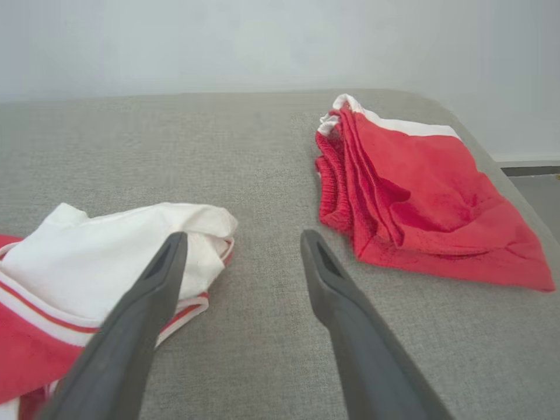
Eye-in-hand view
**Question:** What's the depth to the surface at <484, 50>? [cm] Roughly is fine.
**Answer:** 53

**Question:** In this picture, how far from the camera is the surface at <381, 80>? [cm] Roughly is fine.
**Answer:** 54

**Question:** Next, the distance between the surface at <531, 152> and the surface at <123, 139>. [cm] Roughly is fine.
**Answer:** 94

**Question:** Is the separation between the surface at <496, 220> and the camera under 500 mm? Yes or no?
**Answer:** yes

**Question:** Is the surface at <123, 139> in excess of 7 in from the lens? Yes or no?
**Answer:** yes

